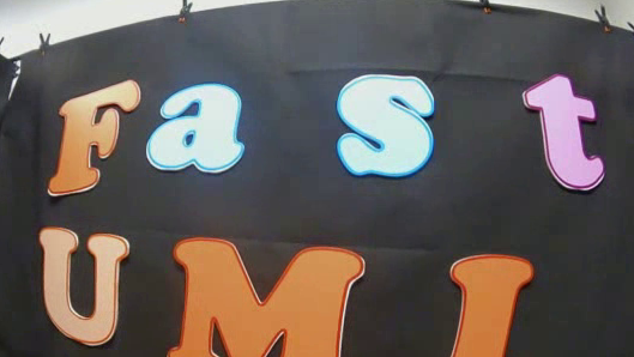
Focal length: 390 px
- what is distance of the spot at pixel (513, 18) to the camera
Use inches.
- 31.7 in
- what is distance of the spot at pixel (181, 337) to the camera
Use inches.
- 27.5 in
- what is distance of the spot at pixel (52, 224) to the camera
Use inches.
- 34.0 in
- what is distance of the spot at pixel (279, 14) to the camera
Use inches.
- 36.2 in
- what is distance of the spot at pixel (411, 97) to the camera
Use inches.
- 30.5 in
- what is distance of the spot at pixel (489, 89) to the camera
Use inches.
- 29.8 in
